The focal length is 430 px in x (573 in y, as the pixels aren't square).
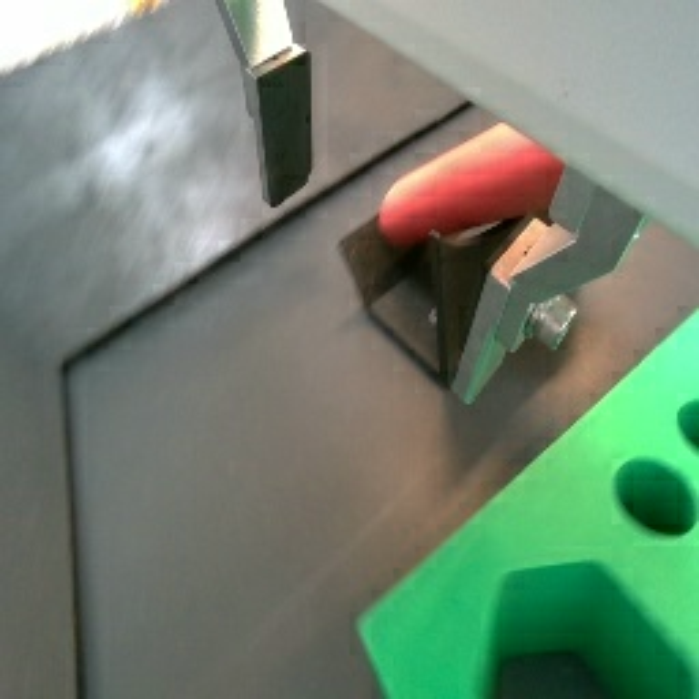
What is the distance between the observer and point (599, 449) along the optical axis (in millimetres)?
146

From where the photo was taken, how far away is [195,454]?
0.26 m

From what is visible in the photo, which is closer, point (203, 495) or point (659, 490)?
point (659, 490)

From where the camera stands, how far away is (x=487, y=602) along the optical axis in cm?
12.6

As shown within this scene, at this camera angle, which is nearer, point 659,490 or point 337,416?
point 659,490

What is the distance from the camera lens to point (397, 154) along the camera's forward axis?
444 mm

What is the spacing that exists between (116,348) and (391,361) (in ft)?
0.76

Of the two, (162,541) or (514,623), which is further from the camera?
(162,541)

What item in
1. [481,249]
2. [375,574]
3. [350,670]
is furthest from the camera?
[481,249]

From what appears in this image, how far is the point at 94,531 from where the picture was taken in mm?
241

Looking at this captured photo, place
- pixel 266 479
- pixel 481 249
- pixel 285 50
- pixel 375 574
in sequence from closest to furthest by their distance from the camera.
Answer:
pixel 285 50 → pixel 375 574 → pixel 481 249 → pixel 266 479

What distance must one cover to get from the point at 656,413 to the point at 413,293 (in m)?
0.16

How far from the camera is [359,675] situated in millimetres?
168

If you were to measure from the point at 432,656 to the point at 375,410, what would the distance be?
13.3cm

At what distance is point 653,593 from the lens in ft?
0.38

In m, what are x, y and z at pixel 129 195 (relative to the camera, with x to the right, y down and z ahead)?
(-0.186, -0.104, 0.373)

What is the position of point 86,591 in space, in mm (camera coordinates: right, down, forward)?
(-132, 93, 219)

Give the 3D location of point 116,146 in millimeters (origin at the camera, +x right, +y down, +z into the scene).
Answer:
(-200, -138, 377)

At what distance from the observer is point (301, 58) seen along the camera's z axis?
13.6cm

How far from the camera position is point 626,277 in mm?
264

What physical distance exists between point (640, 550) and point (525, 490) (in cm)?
3.3

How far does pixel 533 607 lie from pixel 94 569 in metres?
0.21

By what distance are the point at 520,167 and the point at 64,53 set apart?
40.9cm
